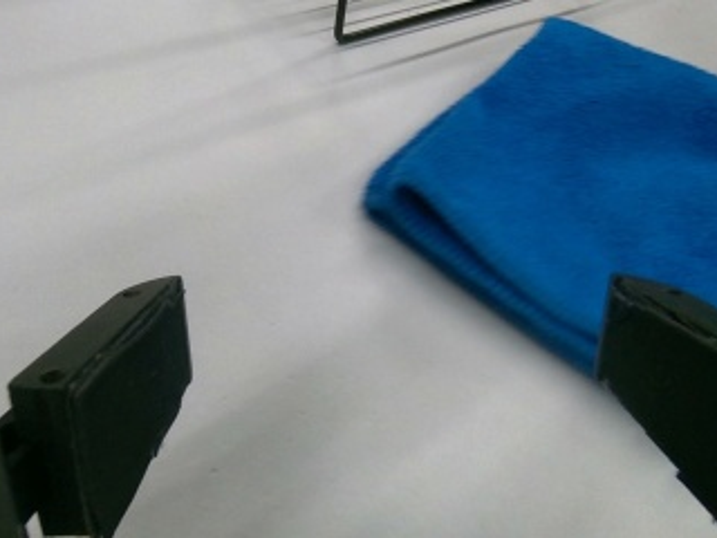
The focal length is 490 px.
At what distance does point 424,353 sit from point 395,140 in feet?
0.330

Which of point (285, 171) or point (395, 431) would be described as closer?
point (395, 431)

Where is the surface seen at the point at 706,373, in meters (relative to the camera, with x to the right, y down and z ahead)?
(0.051, 0.015, 0.072)

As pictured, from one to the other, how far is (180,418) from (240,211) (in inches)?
3.00

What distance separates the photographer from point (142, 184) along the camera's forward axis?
6.90 inches

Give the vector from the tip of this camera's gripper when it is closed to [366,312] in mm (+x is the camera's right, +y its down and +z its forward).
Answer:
(-4, 7, 48)

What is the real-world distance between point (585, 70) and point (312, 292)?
0.172 meters

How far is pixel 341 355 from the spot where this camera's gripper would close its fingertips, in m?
0.044

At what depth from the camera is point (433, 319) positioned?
0.165 metres

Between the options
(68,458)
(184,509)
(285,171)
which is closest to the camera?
(68,458)

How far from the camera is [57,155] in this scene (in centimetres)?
17.6

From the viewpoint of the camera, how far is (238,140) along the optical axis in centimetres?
19.7

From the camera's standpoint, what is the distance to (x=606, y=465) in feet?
0.483

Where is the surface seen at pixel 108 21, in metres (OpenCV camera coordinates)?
(-0.119, -0.118, 0.226)

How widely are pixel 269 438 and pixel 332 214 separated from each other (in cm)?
8.5

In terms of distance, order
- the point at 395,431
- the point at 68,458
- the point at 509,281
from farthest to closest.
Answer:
the point at 509,281
the point at 395,431
the point at 68,458

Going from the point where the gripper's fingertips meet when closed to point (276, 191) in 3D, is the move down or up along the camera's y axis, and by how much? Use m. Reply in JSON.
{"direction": "up", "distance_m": 0.037}

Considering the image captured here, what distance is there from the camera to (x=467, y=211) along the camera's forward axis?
0.603 ft

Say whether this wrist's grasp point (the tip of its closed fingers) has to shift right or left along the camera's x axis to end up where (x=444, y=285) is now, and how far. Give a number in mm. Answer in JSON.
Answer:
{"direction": "right", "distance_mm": 25}

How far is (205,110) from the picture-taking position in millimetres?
203

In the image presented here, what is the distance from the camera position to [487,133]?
0.691 feet

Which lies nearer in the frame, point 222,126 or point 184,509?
point 184,509

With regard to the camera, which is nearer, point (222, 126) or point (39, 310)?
point (39, 310)

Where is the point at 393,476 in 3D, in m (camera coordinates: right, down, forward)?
(0.010, 0.057, 0.134)

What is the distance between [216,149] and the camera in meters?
0.192

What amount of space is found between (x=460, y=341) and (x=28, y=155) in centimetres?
16.9

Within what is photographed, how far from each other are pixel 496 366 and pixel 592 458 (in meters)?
0.038
